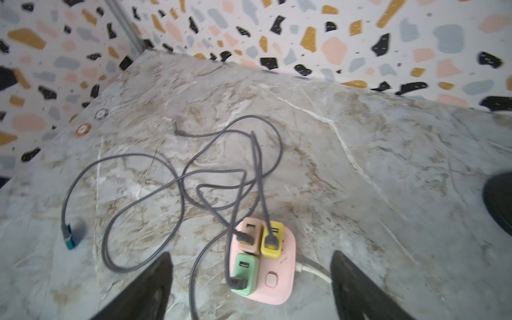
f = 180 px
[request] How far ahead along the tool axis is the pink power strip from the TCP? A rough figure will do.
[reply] about 10cm
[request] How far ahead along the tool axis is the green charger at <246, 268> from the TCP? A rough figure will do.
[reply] about 8cm
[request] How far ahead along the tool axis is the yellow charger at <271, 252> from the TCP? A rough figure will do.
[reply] about 9cm
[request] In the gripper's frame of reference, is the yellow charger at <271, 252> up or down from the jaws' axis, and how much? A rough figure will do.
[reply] 11cm down
